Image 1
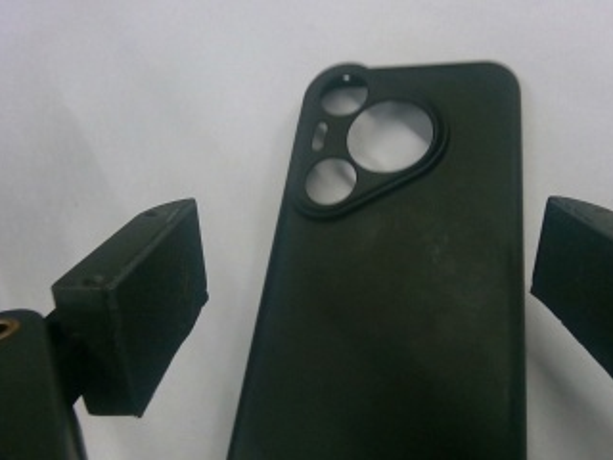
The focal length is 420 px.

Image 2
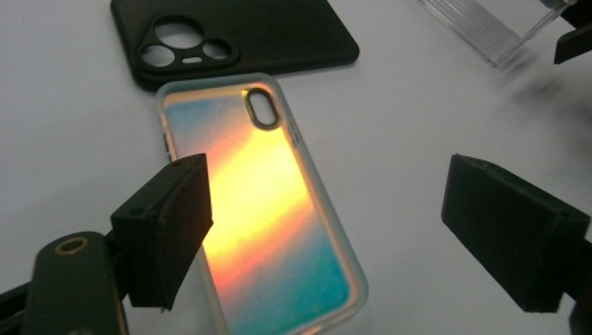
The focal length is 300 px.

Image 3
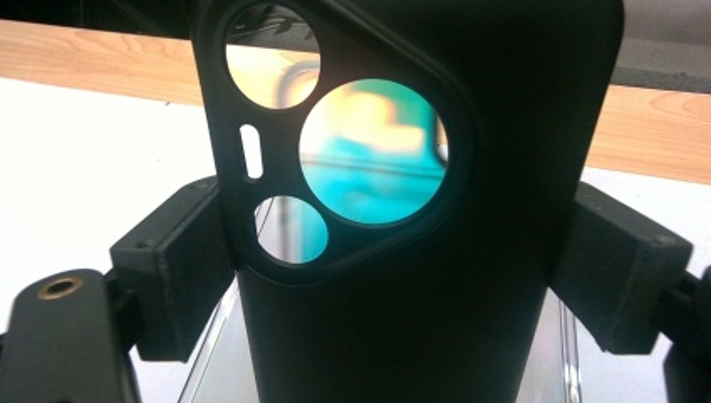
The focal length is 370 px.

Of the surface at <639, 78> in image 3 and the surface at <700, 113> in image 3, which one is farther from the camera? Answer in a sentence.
The surface at <639, 78> in image 3 lies farther out.
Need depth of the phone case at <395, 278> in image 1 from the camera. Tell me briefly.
Roughly 10.6 centimetres from the viewpoint.
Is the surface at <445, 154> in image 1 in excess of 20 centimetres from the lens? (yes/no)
No.
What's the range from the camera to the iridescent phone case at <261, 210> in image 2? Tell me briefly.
About 16.2 centimetres.
